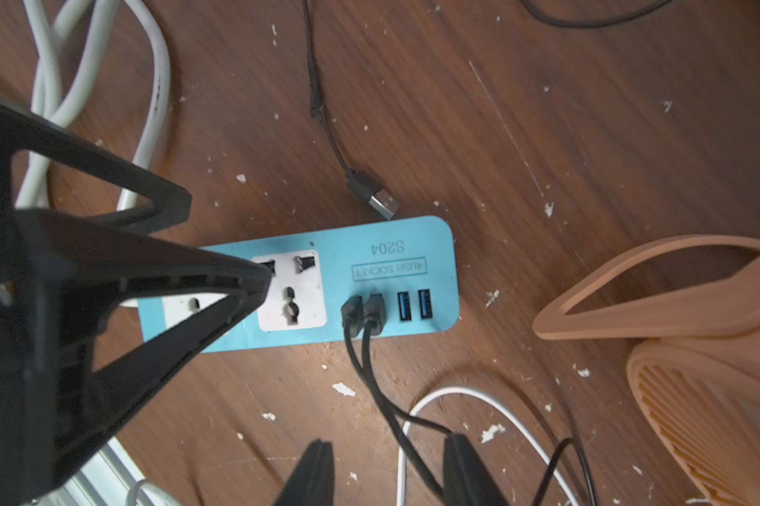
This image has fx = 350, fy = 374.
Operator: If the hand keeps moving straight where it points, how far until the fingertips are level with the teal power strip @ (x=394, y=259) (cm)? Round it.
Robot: 7 centimetres
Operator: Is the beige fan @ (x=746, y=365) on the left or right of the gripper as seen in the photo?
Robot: Right
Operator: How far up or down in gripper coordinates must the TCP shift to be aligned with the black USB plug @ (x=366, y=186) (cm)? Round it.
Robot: 4 centimetres up
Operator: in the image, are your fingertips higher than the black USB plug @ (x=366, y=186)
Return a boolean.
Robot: False
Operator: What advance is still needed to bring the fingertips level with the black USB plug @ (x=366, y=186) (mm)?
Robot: 114 millimetres
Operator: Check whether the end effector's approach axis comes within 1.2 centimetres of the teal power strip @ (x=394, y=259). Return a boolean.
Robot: False
